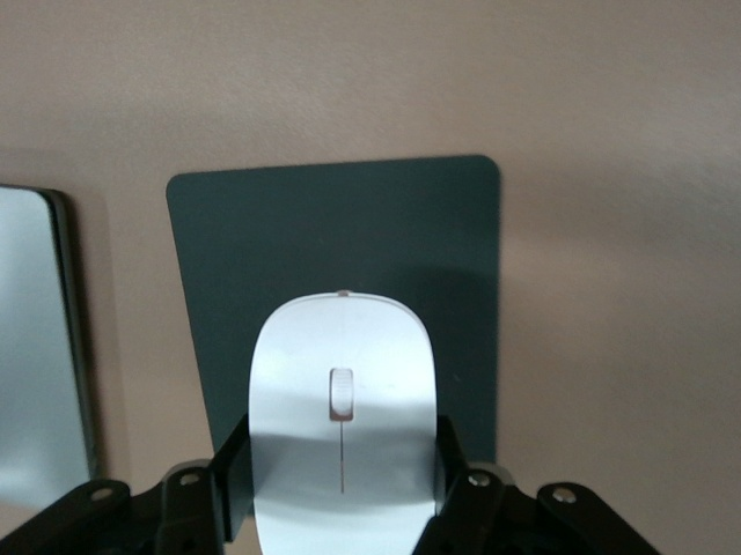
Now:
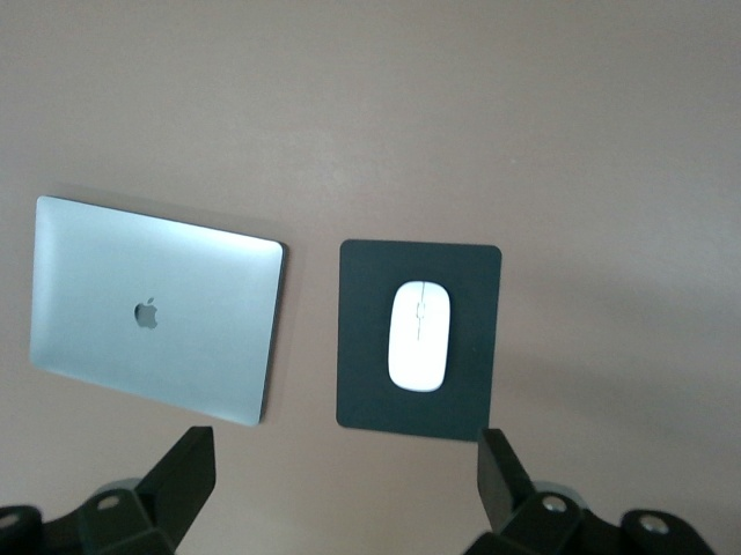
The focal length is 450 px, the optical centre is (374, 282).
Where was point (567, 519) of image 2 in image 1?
on the gripper
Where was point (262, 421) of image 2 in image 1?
hidden
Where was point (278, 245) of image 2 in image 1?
[40, 200]
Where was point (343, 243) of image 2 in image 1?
[172, 180]
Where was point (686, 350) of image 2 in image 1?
out of view
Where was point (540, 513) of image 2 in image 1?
on the gripper
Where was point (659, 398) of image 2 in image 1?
out of view
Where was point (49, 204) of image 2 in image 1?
out of view
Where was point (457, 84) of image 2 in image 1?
out of view
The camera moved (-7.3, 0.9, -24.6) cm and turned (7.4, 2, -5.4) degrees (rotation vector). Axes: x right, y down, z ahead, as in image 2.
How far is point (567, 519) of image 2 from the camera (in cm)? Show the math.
Match in image 1: it moves with the camera, so can't triangulate
Depth by eye: about 9.9 cm
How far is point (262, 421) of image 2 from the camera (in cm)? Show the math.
Match in image 1: hidden, so can't triangulate
Depth by eye: about 51.0 cm
